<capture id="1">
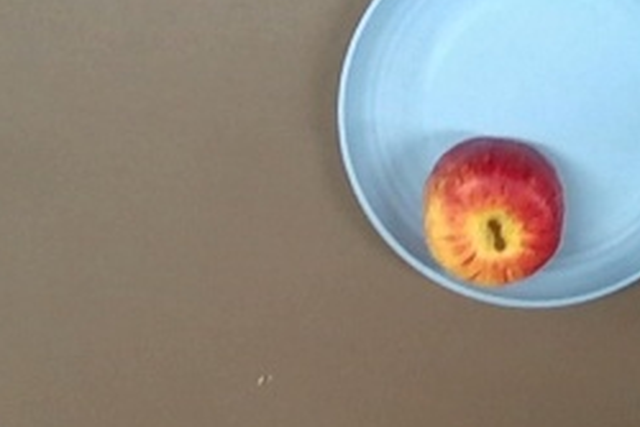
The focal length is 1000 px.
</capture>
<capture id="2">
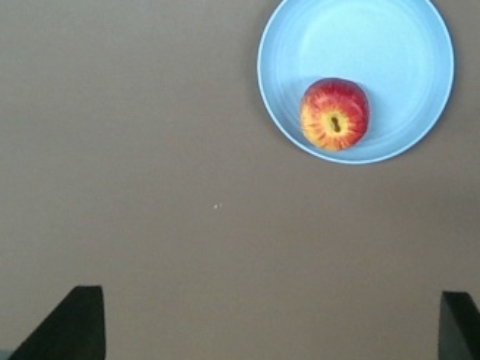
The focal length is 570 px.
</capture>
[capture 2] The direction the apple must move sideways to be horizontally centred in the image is left.
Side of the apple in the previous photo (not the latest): right.
